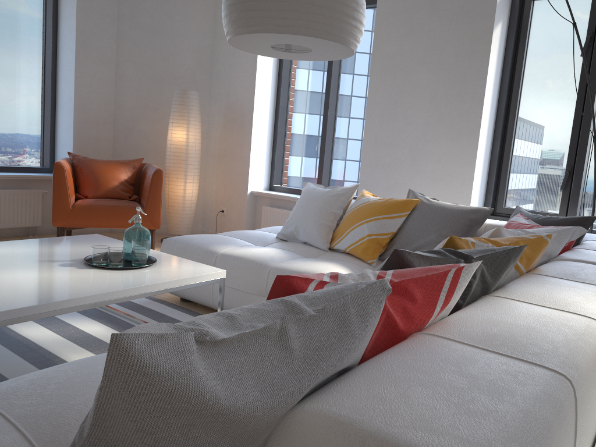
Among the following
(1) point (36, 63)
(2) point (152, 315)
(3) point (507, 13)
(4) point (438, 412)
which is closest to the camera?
(4) point (438, 412)

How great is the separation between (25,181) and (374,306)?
504cm

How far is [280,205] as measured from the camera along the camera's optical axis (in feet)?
17.3

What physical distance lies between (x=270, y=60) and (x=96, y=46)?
1.75 metres

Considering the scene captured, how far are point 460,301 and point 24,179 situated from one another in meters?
4.84

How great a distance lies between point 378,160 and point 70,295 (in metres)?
3.06

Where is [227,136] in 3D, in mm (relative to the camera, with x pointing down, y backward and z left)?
(-922, -5467, 749)

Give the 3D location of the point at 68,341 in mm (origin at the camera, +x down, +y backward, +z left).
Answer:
(583, -2554, 1133)

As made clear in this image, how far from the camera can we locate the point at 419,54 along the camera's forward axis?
4.14 meters

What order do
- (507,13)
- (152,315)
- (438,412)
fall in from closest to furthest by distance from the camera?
(438,412) → (152,315) → (507,13)

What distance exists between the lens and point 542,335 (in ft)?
3.21

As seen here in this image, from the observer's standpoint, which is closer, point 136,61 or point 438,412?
point 438,412

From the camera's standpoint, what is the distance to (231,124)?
5.42m

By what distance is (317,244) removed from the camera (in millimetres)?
3321

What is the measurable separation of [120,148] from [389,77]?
2.97 meters

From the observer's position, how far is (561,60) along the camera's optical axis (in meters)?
3.95

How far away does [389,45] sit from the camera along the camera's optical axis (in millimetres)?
4293

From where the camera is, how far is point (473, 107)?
3.91 meters

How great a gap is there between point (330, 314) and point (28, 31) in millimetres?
5525

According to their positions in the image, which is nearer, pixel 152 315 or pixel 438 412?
pixel 438 412

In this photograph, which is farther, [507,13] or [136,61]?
[136,61]

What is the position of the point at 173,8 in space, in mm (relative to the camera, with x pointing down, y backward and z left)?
(-2254, -5409, 1308)

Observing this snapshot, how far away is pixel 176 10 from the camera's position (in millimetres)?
5416
